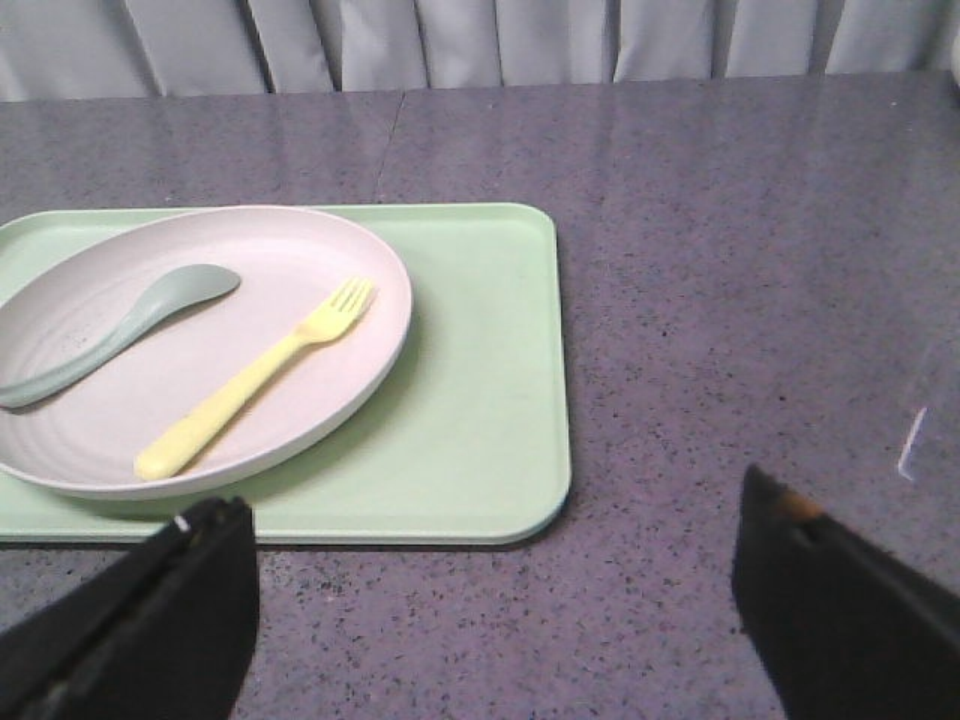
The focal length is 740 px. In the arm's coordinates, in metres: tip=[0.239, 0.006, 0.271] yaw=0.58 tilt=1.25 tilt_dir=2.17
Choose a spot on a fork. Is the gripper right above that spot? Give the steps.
Fork: pixel (191, 434)
Spot straight below the gripper: below the picture
Error right in the picture ≈ -0.150 m
Error up in the picture ≈ 0.175 m
Picture right, in the arm's axes = (cos(yaw), sin(yaw)) = (cos(0.58), sin(0.58)) = (0.836, 0.548)
Picture up, in the arm's axes = (-sin(yaw), cos(yaw)) = (-0.548, 0.836)
Move = error right × picture right + error up × picture up = -0.150 × (0.836, 0.548) + 0.175 × (-0.548, 0.836) = (-0.221, 0.064) m
New position = tip + move = (0.239, 0.006) + (-0.221, 0.064) = (0.018, 0.070) m
Length of the move = √((-0.221)² + 0.064²) = 0.230 m
Lined up (within 0.02 m)? 0.230 ≥ 0.02, so no
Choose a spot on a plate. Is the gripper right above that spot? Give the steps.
Plate: pixel (75, 443)
Spot straight below the gripper: below the picture
Error right in the picture ≈ -0.208 m
Error up in the picture ≈ 0.178 m
Picture right, in the arm's axes = (cos(yaw), sin(yaw)) = (cos(0.58), sin(0.58)) = (0.836, 0.548)
Picture up, in the arm's axes = (-sin(yaw), cos(yaw)) = (-0.548, 0.836)
Move = error right × picture right + error up × picture up = -0.208 × (0.836, 0.548) + 0.178 × (-0.548, 0.836) = (-0.271, 0.035) m
New position = tip + move = (0.239, 0.006) + (-0.271, 0.035) = (-0.032, 0.041) m
Length of the move = √((-0.271)² + 0.035²) = 0.273 m
Lined up (within 0.02 m)? 0.273 ≥ 0.02, so no
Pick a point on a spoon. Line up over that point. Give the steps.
Spoon: pixel (185, 285)
Spot straight below the gripper: below the picture
Error right in the picture ≈ -0.180 m
Error up in the picture ≈ 0.280 m
Picture right, in the arm's axes = (cos(yaw), sin(yaw)) = (cos(0.58), sin(0.58)) = (0.836, 0.548)
Picture up, in the arm's axes = (-sin(yaw), cos(yaw)) = (-0.548, 0.836)
Move = error right × picture right + error up × picture up = -0.180 × (0.836, 0.548) + 0.280 × (-0.548, 0.836) = (-0.304, 0.135) m
New position = tip + move = (0.239, 0.006) + (-0.304, 0.135) = (-0.065, 0.141) m
Length of the move = √((-0.304)² + 0.135²) = 0.333 m
Lined up to begin with (within 0.02 m)? 0.333 ≥ 0.02, so no
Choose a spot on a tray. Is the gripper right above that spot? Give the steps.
Tray: pixel (455, 456)
Spot straight below the gripper: below the picture
Error right in the picture ≈ -0.027 m
Error up in the picture ≈ 0.162 m
Picture right, in the arm's axes = (cos(yaw), sin(yaw)) = (cos(0.58), sin(0.58)) = (0.836, 0.548)
Picture up, in the arm's axes = (-sin(yaw), cos(yaw)) = (-0.548, 0.836)
Move = error right × picture right + error up × picture up = -0.027 × (0.836, 0.548) + 0.162 × (-0.548, 0.836) = (-0.111, 0.121) m
New position = tip + move = (0.239, 0.006) + (-0.111, 0.121) = (0.128, 0.127) m
Length of the move = √((-0.111)² + 0.121²) = 0.164 m
Lined up (within 0.02 m)? 0.164 ≥ 0.02, so no
